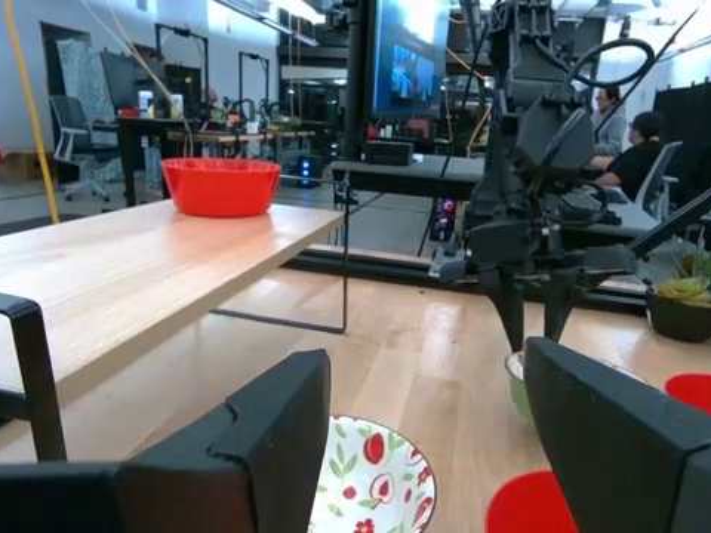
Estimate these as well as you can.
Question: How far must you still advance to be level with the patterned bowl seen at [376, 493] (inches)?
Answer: approximately 5.7 in

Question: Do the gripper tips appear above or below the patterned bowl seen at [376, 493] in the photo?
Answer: above

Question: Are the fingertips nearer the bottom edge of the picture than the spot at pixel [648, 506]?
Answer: no

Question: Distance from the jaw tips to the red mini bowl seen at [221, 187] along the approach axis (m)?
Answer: approximately 0.346 m

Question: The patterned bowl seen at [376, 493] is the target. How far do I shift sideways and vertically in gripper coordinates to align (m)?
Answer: left by 0.012 m, down by 0.184 m

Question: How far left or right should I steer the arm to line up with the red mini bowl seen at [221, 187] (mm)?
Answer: left by 157 mm

